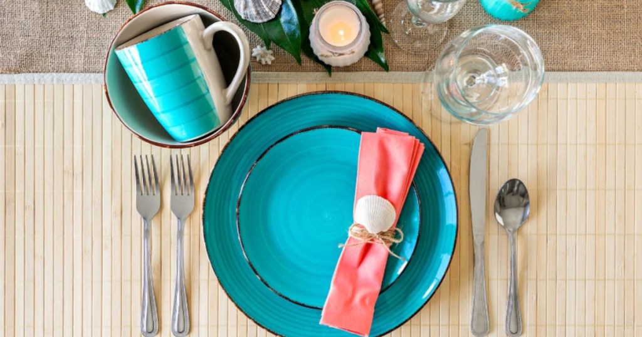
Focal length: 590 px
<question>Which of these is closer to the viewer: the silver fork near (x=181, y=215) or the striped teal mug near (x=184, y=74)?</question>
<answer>the striped teal mug</answer>
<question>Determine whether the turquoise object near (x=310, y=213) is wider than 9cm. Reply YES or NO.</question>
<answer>YES</answer>
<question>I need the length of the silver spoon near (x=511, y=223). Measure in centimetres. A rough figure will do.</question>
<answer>about 17cm</answer>
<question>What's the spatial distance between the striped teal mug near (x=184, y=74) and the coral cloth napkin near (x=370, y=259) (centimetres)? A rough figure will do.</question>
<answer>about 26cm</answer>
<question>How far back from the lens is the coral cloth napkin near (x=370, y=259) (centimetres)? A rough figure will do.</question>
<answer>about 61cm</answer>
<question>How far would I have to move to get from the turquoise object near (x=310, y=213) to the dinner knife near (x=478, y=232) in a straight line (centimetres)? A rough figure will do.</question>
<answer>about 19cm</answer>
